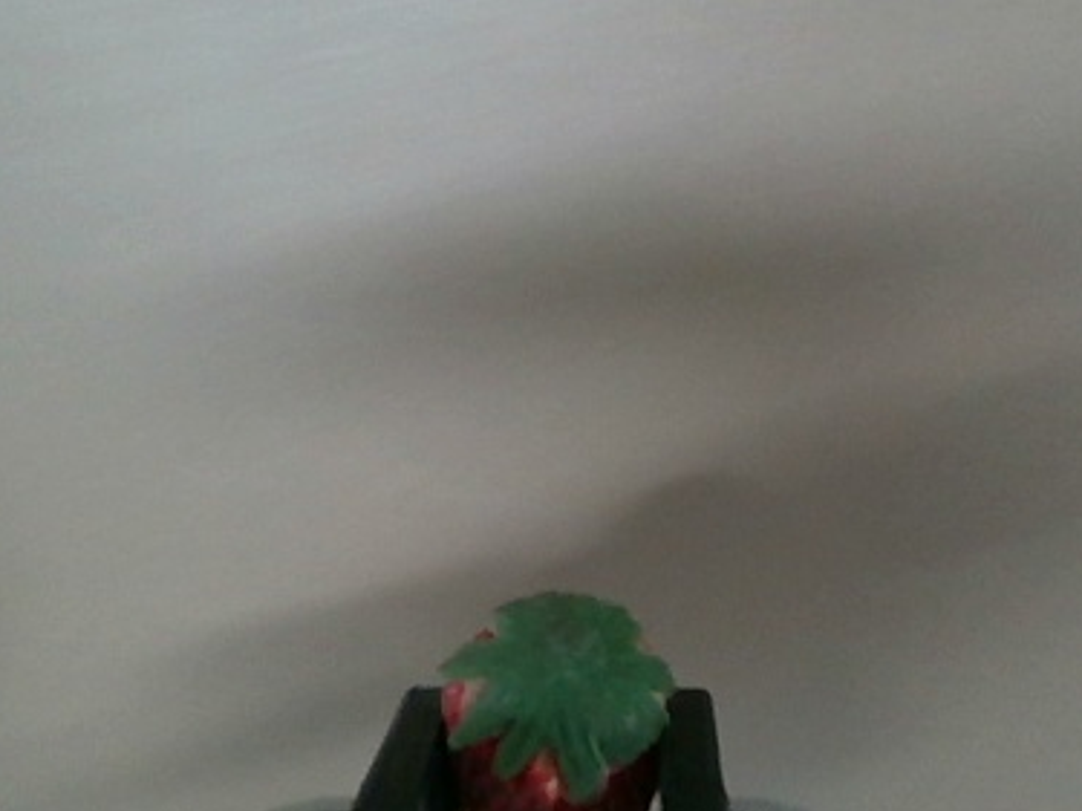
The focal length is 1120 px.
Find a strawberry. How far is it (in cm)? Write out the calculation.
Position in the image: (552, 696)
Endpoints: (448, 724), (665, 724)
Apparent size = 665 - 448 = 217 px
Real size ~ 2.8 cm
Depth = focal length * real size / apparent size = 1120 * 2.8 / 217 = 14.5 cm
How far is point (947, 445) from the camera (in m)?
0.218
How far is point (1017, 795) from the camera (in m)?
0.235
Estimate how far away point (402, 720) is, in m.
0.150
